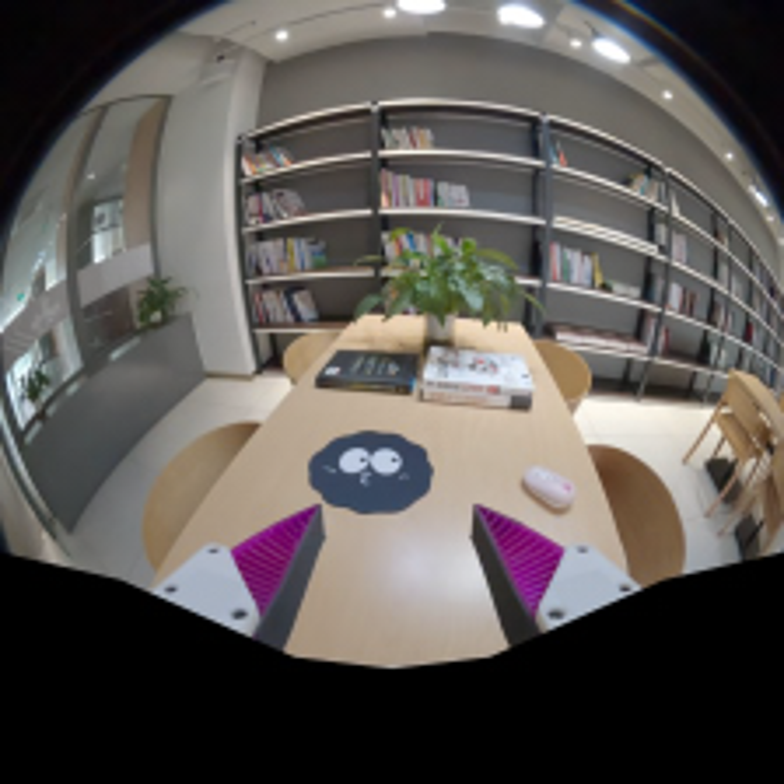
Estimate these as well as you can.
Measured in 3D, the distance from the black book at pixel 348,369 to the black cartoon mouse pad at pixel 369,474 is 35 cm.
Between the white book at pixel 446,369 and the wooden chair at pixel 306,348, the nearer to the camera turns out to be the white book.
